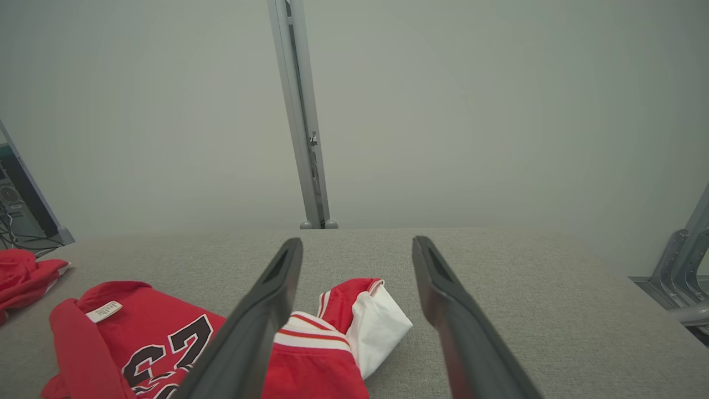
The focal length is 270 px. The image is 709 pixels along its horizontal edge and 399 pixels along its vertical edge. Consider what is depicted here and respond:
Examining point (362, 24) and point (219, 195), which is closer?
point (362, 24)

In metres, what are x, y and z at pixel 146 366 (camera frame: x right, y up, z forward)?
(-0.203, -0.141, 0.261)

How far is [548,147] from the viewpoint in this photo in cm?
64.1

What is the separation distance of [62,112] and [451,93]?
1087mm

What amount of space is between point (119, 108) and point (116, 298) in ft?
2.213

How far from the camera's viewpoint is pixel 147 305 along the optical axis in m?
0.328

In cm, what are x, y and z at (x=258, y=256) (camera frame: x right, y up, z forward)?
(-15.2, -5.5, 43.6)

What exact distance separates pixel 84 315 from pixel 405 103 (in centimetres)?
67.2

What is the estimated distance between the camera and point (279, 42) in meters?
0.617

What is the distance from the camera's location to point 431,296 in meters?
0.083

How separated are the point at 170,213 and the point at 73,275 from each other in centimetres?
48.4

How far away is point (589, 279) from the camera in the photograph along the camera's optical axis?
0.351 m

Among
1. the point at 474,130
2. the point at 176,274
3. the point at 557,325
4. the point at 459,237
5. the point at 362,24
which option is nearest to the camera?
the point at 557,325

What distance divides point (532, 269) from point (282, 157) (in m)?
0.626

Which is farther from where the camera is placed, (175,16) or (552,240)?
(175,16)

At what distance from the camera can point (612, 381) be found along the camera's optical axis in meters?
0.224

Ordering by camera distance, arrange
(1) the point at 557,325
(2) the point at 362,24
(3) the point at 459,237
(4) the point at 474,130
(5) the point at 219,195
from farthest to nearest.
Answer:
(5) the point at 219,195
(4) the point at 474,130
(2) the point at 362,24
(3) the point at 459,237
(1) the point at 557,325

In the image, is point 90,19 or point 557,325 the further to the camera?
point 90,19

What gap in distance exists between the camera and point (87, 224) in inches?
37.48

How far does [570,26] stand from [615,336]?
0.603 meters

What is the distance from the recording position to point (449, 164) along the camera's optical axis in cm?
69.6

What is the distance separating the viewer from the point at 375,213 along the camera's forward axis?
795 millimetres

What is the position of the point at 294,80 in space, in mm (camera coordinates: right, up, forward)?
(-143, 343, 656)
